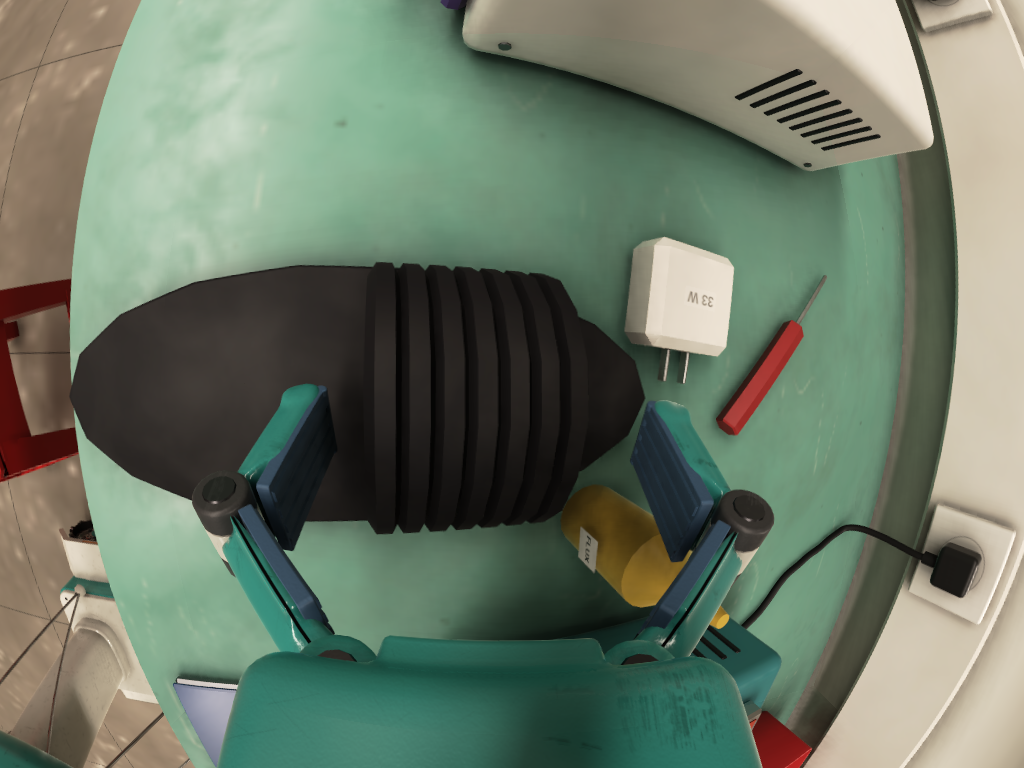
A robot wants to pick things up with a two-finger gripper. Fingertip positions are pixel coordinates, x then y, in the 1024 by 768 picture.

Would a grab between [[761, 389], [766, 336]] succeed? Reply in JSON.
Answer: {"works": false, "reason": "slips"}

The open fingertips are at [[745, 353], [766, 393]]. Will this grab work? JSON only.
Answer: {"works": true}

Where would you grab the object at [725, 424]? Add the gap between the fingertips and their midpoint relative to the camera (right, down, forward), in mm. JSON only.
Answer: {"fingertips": [[734, 350], [761, 414]], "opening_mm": 50, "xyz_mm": [141, 0, 240]}

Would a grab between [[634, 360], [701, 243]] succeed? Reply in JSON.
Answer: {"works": true}

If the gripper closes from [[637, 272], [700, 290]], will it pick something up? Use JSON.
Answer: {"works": false, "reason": "too_narrow"}

